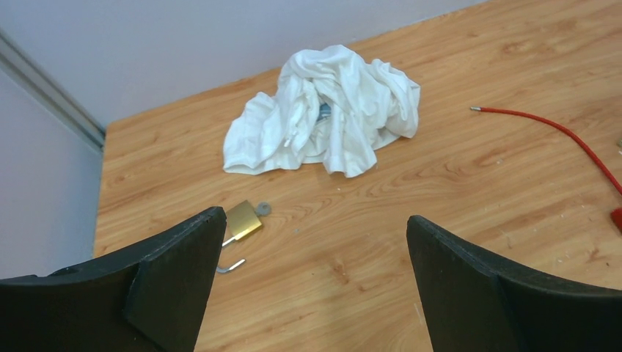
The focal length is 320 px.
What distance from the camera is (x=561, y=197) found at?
1.276 feet

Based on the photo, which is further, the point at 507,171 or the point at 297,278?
the point at 507,171

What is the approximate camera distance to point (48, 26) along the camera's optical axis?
457 mm

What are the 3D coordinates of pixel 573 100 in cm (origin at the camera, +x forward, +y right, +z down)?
(46.8, 38.3, -11.7)

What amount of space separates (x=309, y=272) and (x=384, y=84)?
10.63 inches

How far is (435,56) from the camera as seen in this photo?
1.861 ft

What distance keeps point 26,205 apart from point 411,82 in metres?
0.581

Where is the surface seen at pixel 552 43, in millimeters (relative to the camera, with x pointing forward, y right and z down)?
(541, 408, -234)

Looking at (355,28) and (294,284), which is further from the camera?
(355,28)

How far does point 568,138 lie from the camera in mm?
433

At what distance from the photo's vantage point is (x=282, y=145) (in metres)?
0.450

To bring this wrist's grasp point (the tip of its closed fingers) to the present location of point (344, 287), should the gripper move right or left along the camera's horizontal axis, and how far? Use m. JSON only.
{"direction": "right", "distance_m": 0.033}

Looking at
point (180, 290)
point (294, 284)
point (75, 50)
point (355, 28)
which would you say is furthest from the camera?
point (355, 28)

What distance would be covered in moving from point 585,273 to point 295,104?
0.394 metres

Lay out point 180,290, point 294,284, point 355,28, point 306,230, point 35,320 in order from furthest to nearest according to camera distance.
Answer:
point 355,28
point 306,230
point 294,284
point 180,290
point 35,320

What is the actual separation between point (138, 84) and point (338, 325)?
1.714 feet

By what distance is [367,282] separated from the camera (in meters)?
0.369

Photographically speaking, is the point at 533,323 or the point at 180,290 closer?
the point at 533,323

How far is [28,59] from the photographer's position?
1.574 ft

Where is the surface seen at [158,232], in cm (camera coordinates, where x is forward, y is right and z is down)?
(45.0, -22.7, 7.6)

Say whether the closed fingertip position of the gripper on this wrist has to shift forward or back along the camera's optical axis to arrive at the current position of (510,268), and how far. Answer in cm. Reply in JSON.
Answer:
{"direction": "back", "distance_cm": 6.4}

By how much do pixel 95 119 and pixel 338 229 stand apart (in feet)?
1.663

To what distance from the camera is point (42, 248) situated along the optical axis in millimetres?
409

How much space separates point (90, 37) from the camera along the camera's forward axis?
48.2 cm

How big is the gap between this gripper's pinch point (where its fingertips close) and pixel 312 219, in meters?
0.278

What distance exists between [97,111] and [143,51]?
0.153m

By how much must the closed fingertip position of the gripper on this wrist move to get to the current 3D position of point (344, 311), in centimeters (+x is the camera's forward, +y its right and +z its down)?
(20.6, 3.2, 13.0)
